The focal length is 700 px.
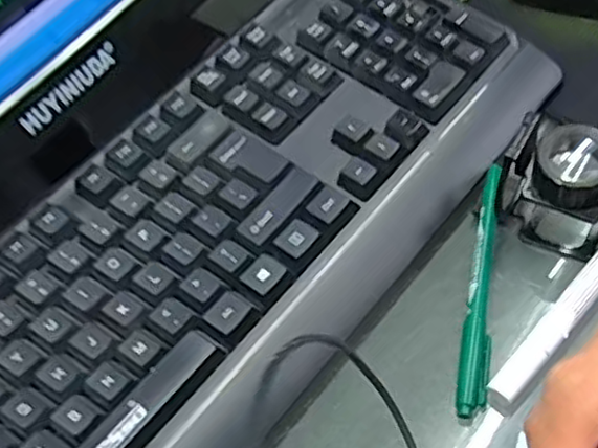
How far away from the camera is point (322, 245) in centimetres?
35.2

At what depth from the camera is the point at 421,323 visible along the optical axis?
34.4 centimetres

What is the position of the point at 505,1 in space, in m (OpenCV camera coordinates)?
(0.133, -0.141, 0.462)

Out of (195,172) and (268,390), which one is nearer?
(268,390)

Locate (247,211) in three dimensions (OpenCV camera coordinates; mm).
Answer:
(-22, -4, 363)

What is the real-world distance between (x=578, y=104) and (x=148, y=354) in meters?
0.268

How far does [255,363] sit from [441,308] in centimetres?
9.4

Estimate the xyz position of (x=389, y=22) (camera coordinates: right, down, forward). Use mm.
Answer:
(54, -110, 420)

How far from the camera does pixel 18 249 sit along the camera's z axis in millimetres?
370

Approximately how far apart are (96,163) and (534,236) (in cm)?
22.1

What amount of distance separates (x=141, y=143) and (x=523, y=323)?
211mm

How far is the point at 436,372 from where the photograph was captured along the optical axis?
1.060ft

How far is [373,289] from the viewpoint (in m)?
0.351

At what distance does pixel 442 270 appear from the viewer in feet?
1.174

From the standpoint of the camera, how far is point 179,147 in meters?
0.390

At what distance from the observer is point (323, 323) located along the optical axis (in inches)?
13.46

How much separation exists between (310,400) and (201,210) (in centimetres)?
10.6

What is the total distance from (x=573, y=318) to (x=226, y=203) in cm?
17.7

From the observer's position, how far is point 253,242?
35.5 cm
